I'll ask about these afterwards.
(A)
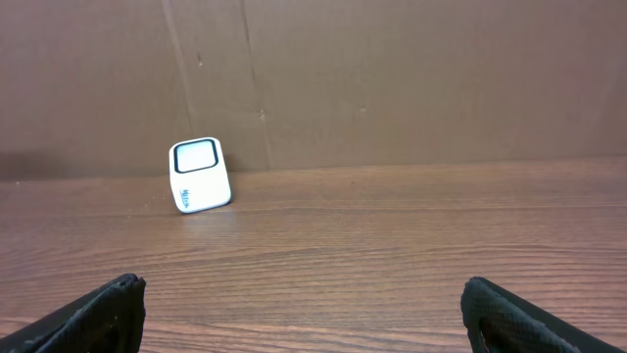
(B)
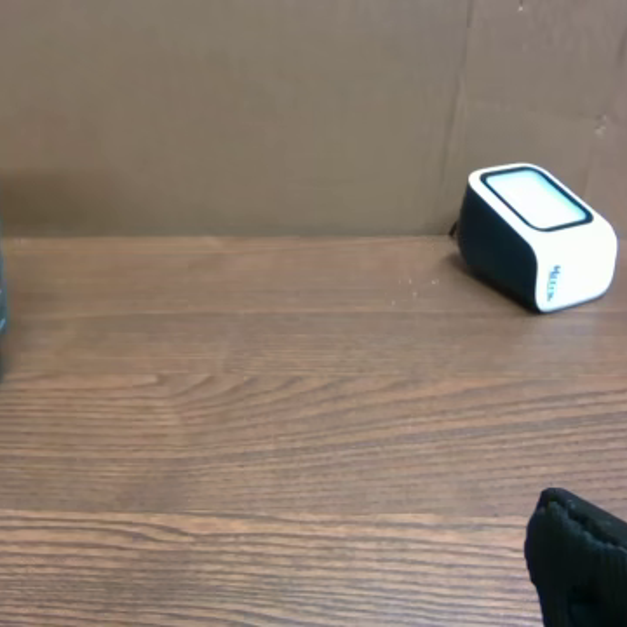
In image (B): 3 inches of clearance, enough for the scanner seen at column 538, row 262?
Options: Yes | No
No
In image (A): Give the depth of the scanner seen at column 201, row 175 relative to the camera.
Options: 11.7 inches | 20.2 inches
20.2 inches
